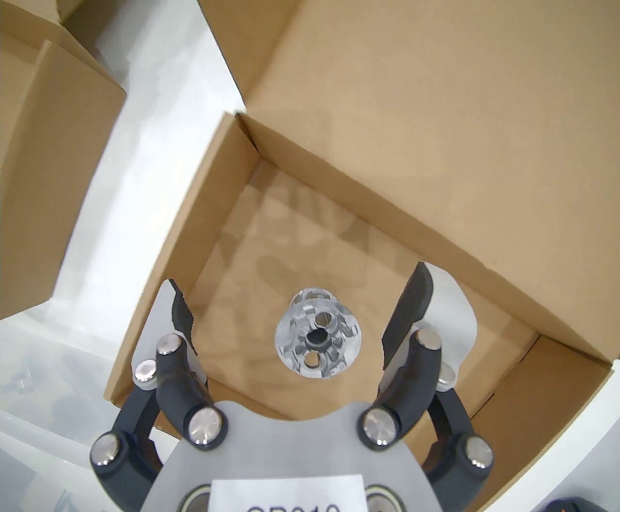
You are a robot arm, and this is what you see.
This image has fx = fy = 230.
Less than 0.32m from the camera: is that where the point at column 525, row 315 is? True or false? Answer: True
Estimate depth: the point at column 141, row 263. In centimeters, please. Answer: 21.3cm
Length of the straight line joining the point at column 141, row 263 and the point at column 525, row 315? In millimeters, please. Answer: 339mm
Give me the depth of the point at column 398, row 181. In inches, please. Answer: 5.0in
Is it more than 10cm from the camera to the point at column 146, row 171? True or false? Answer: True
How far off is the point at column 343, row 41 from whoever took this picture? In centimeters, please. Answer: 11.1cm
